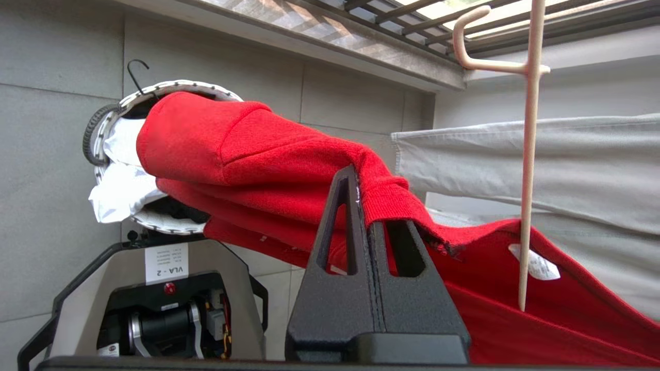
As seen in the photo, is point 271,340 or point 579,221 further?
point 271,340

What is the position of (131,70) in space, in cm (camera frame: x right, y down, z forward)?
(-58.9, -35.7, 99.4)

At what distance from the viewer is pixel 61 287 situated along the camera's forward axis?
0.97 meters

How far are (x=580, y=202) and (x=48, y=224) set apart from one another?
4.375ft

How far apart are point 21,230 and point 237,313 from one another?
2.058 ft

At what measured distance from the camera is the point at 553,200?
733 millimetres

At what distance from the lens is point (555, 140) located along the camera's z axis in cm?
72.8

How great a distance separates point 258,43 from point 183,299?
86.3 centimetres

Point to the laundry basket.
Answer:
(170, 87)

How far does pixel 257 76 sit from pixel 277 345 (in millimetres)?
1107

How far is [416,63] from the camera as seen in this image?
1308mm

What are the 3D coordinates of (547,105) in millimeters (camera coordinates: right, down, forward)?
(839, -331, 1288)

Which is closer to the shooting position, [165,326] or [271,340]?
[165,326]

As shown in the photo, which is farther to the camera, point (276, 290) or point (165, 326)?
point (276, 290)

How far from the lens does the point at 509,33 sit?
47.31 inches

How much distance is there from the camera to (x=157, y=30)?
1.00 m

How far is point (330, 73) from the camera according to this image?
141.0 centimetres

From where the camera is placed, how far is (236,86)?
3.876ft
